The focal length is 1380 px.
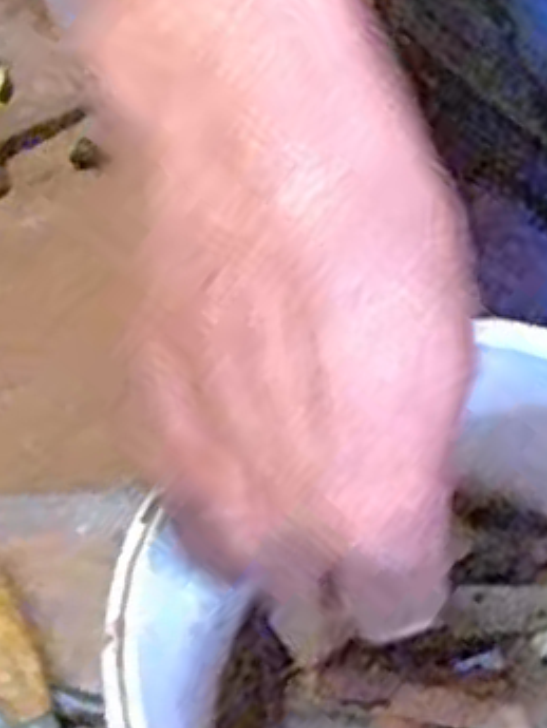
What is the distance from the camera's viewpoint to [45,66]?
155.4 centimetres

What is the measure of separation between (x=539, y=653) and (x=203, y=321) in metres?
0.258

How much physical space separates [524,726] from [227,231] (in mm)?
251

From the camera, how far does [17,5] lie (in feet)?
5.279

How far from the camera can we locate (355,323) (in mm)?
279

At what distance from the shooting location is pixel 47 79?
5.076ft

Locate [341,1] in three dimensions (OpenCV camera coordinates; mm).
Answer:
(14, -73, 277)

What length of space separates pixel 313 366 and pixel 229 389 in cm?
1.9

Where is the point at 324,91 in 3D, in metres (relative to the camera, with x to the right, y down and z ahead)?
(0.010, -0.055, 0.276)

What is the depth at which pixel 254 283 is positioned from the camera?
0.280 meters

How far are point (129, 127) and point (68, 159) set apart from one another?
0.262ft

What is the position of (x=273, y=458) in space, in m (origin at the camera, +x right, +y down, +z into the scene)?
(0.000, 0.020, 0.286)

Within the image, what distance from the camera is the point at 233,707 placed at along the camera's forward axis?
524 mm

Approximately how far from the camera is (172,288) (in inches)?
11.35

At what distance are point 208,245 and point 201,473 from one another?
0.049 metres

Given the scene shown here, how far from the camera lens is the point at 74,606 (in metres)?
0.556

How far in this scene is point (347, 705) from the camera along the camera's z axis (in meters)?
0.503
